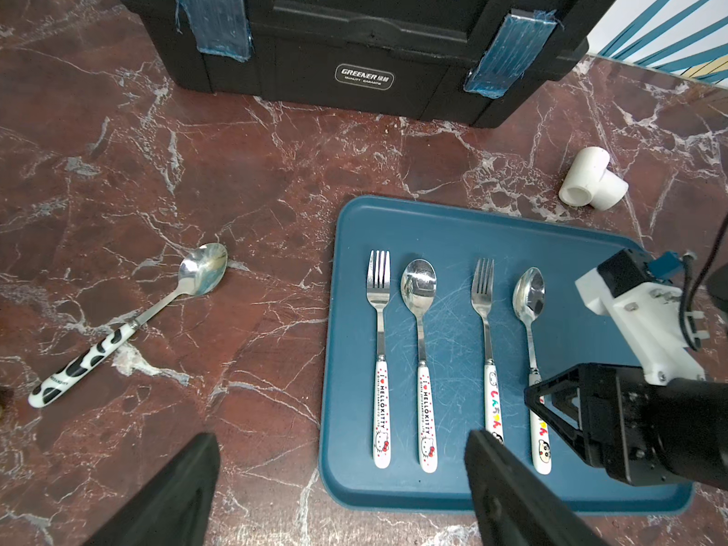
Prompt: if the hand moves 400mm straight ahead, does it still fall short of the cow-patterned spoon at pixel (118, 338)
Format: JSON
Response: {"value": false}

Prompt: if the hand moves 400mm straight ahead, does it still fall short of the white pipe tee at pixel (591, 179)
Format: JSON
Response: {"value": false}

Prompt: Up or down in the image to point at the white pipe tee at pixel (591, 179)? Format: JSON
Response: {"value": "up"}

